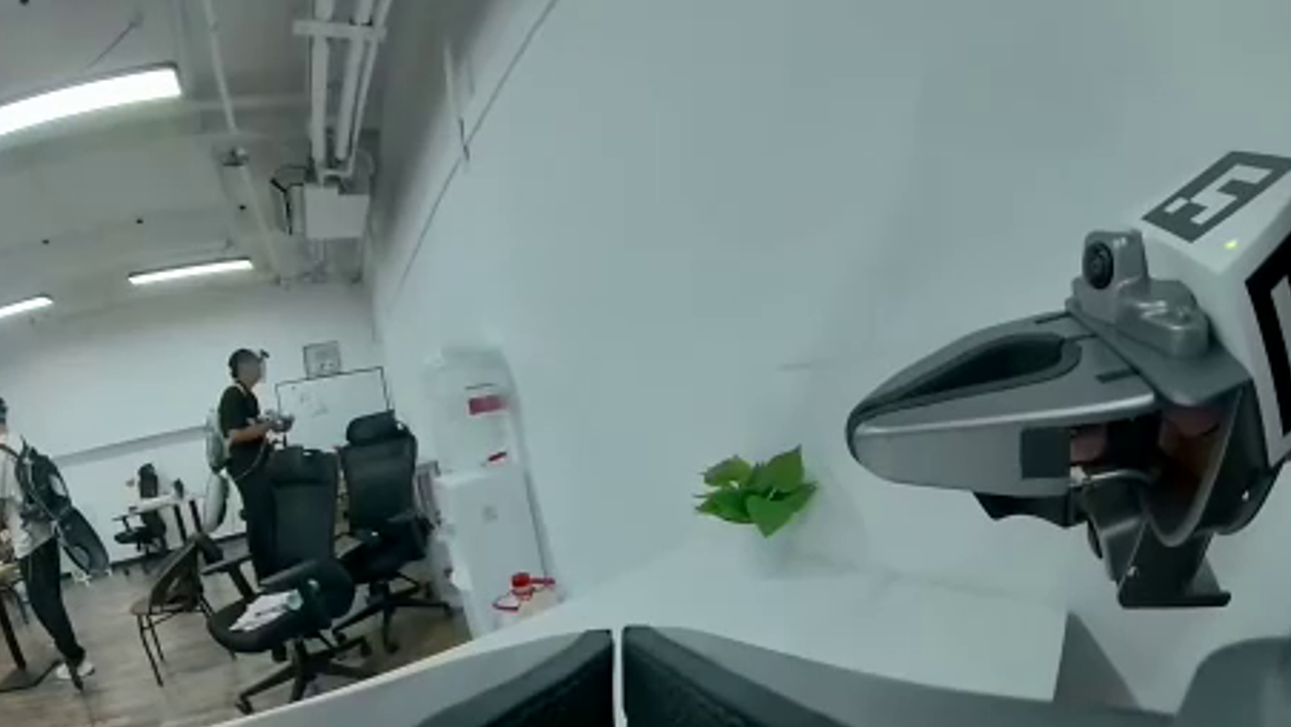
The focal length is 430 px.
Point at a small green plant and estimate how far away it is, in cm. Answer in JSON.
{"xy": [762, 496], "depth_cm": 59.5}
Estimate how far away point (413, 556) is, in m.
2.032
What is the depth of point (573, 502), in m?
1.283
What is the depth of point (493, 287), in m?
1.545
